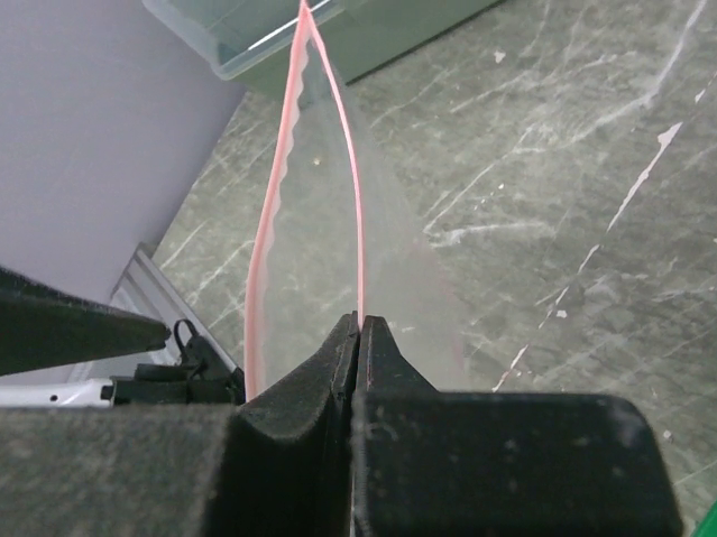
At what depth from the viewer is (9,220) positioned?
60.0cm

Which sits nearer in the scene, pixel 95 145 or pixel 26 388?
pixel 26 388

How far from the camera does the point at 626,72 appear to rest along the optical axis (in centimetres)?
39.7

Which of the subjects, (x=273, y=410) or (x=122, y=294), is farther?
(x=122, y=294)

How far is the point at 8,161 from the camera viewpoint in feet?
1.858

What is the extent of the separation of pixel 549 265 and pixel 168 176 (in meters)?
0.536

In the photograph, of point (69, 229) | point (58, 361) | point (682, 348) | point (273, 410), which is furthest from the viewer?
point (69, 229)

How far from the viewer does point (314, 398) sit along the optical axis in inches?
3.25

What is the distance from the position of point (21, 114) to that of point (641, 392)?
0.667m

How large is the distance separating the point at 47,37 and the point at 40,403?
15.01 inches

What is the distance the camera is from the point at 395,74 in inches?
21.10

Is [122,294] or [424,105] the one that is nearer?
[424,105]

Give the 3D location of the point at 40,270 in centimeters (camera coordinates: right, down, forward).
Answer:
(-41.6, 0.3, 65.6)

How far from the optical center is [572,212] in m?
0.400

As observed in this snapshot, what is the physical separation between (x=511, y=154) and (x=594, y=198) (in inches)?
3.44

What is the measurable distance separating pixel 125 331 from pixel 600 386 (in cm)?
32.9

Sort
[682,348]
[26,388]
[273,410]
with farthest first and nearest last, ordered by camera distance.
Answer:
[26,388]
[682,348]
[273,410]

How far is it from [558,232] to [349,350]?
34.2cm

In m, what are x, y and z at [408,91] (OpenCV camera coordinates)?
(0.055, -0.191, 0.521)

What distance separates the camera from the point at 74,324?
192mm

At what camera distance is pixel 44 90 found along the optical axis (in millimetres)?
552

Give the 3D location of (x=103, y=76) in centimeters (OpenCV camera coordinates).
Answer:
(-29.8, -22.5, 58.2)

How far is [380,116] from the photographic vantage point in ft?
1.755
